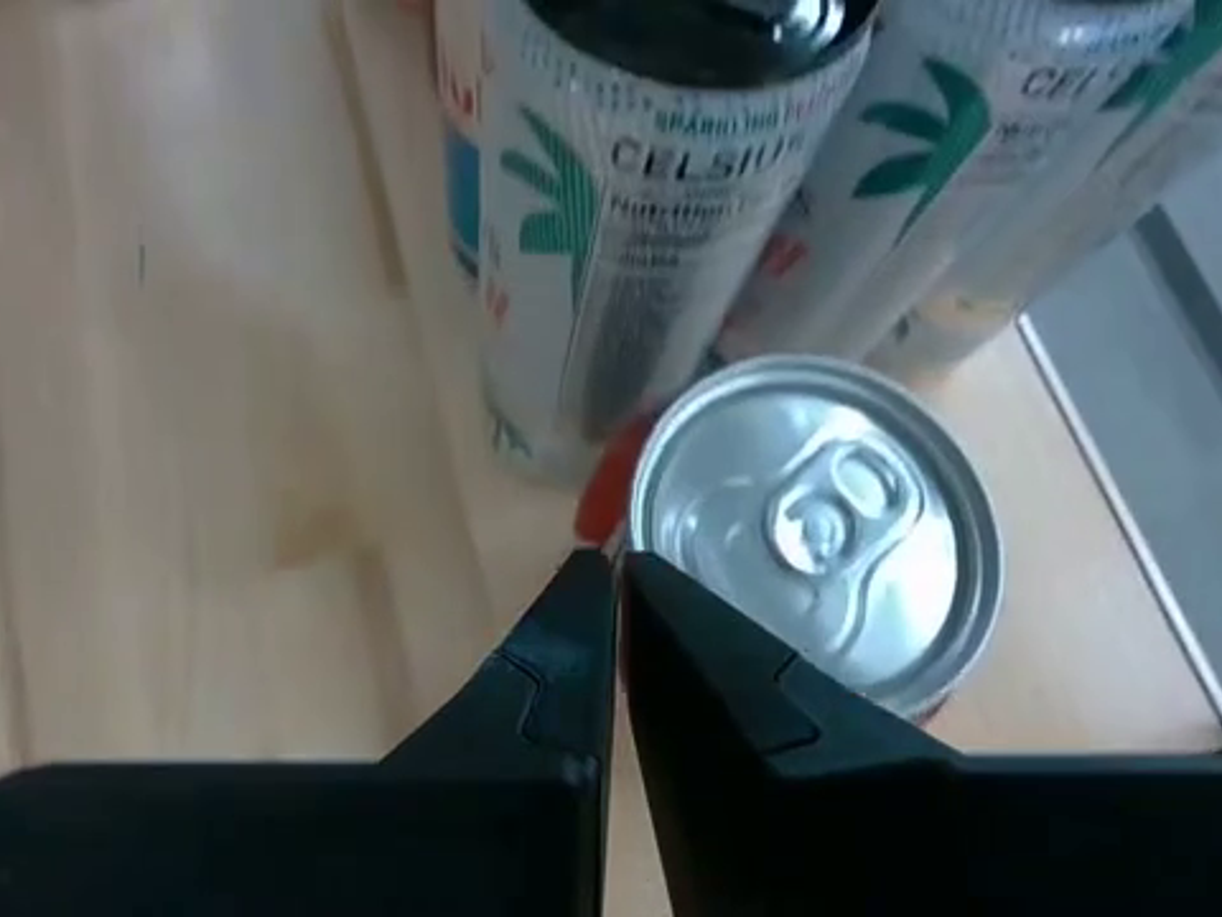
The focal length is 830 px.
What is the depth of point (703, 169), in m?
0.12
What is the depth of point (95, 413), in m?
0.29
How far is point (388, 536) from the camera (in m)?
0.28
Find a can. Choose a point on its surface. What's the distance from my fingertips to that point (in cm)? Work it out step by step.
Where the fingertips would meet: at (635, 591), depth ≈ 10.9 cm
Can: at (810, 500), depth ≈ 11.9 cm
Forward = object depth − fingertip depth = 11.9 − 10.9 = 1.0 cm
Right of the fingertips ≈ 2.6 cm
Down from the fingertips ≈ -1.1 cm
Distance = √(forward² + right² + down²) = √(1.0² + 2.6² + (-1.1)²) = 3.0 cm
